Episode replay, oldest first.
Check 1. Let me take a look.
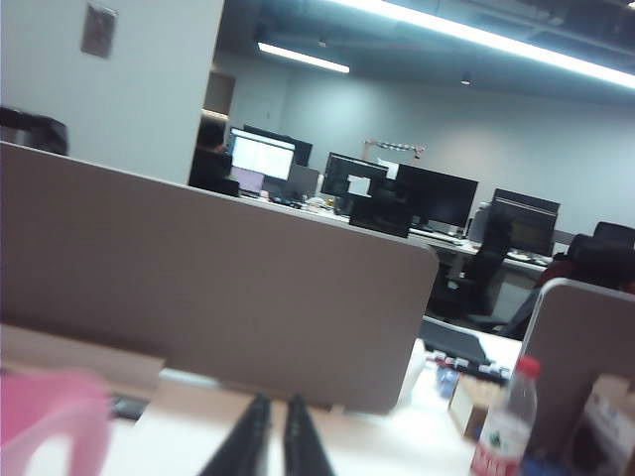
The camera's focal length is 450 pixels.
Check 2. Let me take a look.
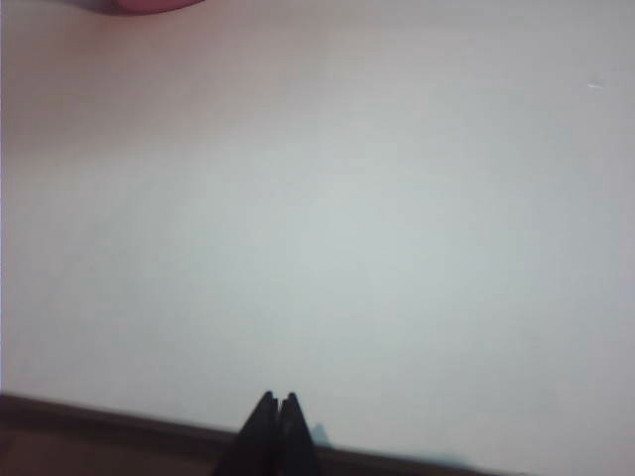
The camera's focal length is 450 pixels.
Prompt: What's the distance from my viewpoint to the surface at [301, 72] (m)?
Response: 0.24 metres.

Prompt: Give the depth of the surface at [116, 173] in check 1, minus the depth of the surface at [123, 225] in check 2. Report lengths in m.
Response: 0.54 metres.

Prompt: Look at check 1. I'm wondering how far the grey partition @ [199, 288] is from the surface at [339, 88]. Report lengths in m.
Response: 5.41 metres.

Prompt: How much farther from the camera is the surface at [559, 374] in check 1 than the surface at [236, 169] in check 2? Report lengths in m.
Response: 0.63 metres.

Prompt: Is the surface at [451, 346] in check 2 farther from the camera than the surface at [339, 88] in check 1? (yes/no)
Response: No.

